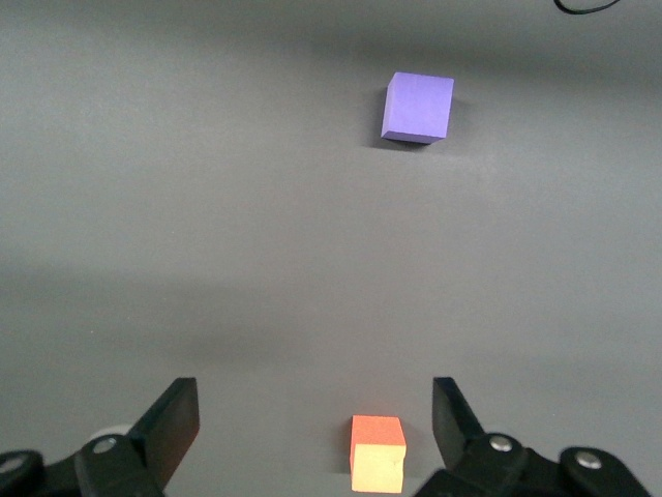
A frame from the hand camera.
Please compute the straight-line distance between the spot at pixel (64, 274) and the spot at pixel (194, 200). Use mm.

191 millimetres.

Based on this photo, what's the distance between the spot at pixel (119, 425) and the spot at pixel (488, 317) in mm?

499 millimetres.

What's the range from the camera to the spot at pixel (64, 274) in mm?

492 millimetres.

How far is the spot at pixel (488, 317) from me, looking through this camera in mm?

502 millimetres.

